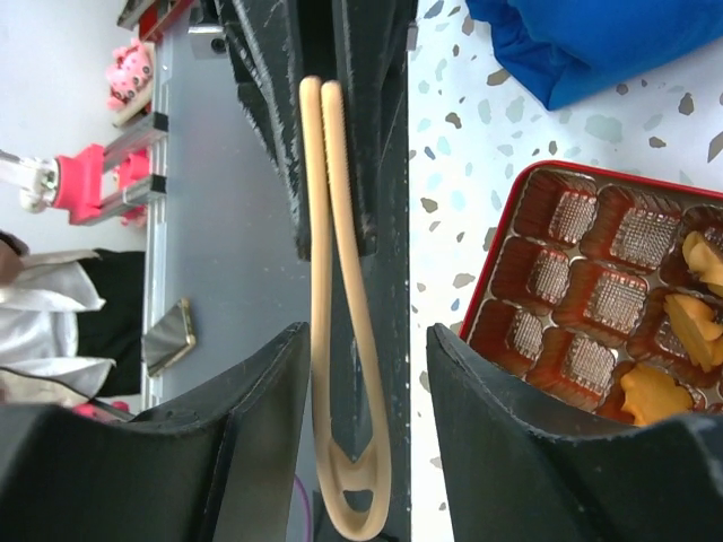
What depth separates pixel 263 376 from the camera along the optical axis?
0.097m

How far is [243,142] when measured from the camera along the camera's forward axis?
596mm

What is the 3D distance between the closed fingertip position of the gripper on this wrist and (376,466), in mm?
43

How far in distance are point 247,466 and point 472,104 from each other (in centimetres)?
35.2

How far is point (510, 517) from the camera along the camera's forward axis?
0.067 m

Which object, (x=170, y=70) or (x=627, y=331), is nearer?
(x=627, y=331)

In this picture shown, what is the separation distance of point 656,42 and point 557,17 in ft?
0.171

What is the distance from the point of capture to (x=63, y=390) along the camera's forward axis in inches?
36.13

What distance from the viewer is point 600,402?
0.813 ft

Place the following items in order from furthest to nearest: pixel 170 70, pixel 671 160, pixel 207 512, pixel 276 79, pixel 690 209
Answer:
pixel 170 70 > pixel 671 160 > pixel 690 209 > pixel 276 79 > pixel 207 512

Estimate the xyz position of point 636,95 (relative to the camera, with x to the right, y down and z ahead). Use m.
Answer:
(0.171, -0.117, 0.282)

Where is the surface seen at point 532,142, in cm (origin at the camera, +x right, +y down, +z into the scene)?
(12.0, -10.0, 32.8)

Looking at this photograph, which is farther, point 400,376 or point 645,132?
point 400,376

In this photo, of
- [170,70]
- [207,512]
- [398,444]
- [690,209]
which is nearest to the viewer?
[207,512]

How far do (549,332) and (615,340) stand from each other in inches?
1.43

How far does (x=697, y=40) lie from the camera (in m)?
0.232

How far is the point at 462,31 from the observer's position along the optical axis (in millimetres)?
375

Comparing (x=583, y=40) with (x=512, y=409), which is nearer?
(x=512, y=409)

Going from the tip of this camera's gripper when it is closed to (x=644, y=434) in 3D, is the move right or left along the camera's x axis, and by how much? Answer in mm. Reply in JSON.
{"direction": "right", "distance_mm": 26}

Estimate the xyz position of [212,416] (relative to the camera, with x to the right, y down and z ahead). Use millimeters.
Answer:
(-26, 23, 73)

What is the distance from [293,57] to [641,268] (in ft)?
0.819

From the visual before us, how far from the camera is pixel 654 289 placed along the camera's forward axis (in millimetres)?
228

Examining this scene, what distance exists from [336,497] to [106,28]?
8.309ft

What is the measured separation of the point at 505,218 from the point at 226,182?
1.498ft

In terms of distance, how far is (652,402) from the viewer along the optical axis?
0.235 metres

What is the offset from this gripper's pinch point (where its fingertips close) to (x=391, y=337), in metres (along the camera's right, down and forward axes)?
(0.021, 0.036, 0.258)

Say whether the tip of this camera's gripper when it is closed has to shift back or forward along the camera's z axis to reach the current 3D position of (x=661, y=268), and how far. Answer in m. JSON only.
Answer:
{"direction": "forward", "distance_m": 0.078}
